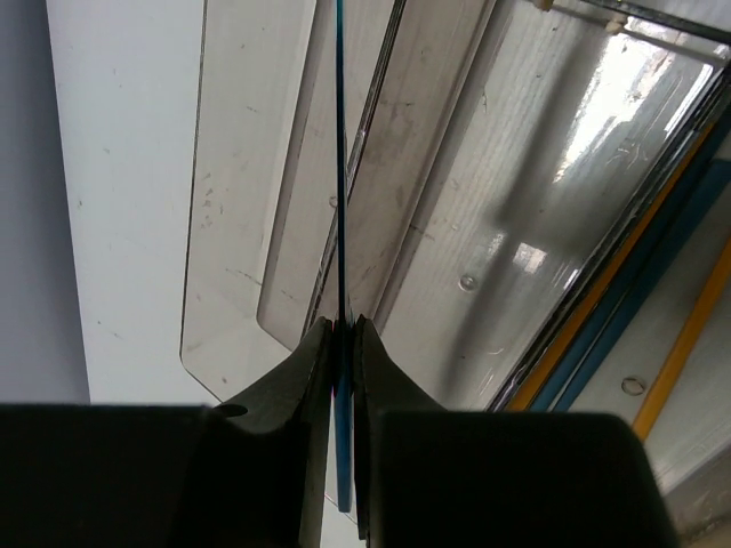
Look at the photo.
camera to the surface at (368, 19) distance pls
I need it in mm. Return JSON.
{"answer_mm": 190}
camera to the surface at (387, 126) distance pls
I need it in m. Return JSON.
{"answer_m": 0.149}
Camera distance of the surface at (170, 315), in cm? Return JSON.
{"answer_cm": 37.2}
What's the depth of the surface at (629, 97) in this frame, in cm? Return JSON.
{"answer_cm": 14.7}
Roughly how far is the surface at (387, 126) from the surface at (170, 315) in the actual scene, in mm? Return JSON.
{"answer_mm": 292}
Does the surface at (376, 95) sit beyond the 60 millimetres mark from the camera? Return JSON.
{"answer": true}
